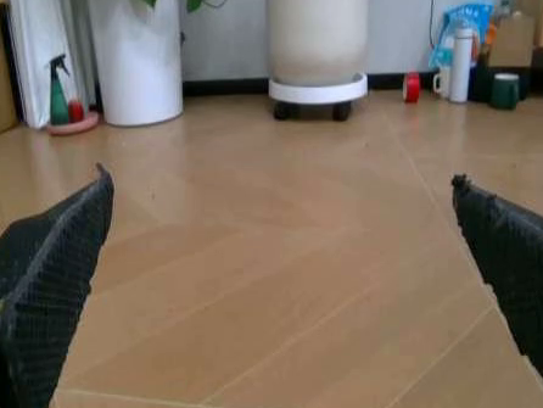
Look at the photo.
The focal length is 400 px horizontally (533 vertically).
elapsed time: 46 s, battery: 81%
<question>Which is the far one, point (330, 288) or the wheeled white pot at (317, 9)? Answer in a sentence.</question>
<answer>The wheeled white pot at (317, 9) is deeper.</answer>
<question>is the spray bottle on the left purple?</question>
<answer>green</answer>
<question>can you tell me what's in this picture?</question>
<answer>two black gripper fingers reach over a tan floor, with big pale planters, a spray bottle and a few other items along the wall.</answer>
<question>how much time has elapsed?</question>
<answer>46 seconds have elapsed.</answer>
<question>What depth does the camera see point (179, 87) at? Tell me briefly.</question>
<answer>1.71 m.</answer>
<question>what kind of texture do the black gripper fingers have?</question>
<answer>they look ridged, with fine lines running across them.</answer>
